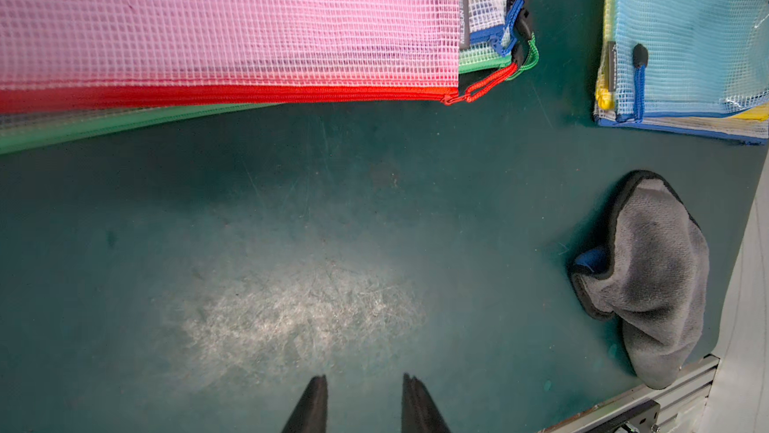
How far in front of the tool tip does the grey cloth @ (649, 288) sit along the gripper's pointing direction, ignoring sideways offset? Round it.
about 0.17 m
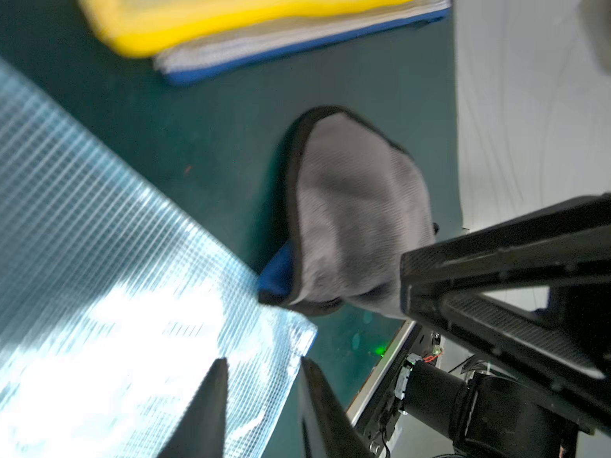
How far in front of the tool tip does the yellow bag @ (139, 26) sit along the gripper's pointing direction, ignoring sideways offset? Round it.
about 0.06 m
